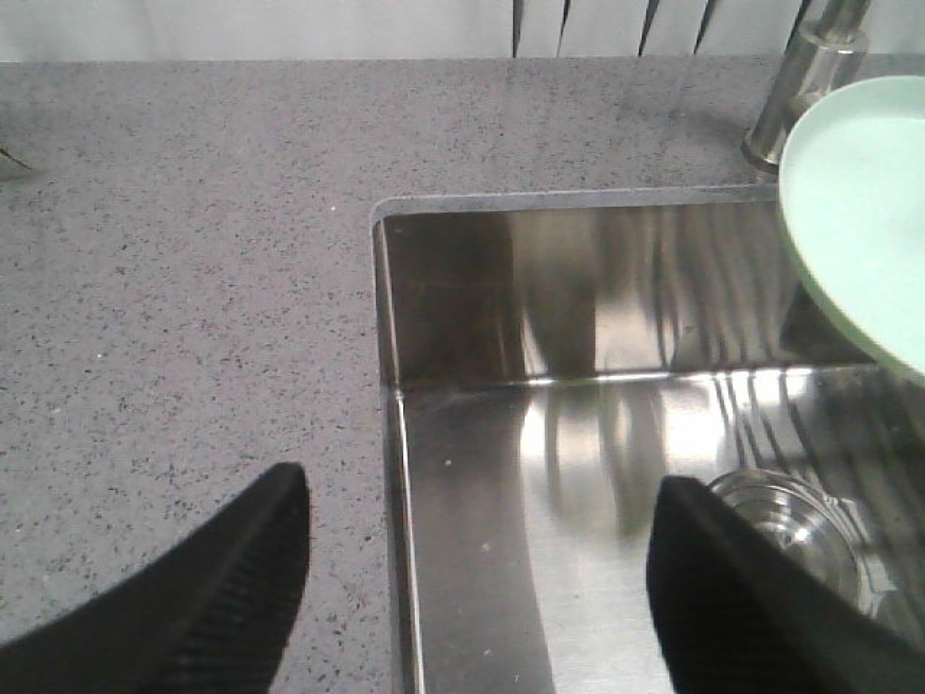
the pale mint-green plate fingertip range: 39 centimetres
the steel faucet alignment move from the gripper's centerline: 24 centimetres to the right / 6 centimetres up
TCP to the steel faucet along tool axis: 35 centimetres
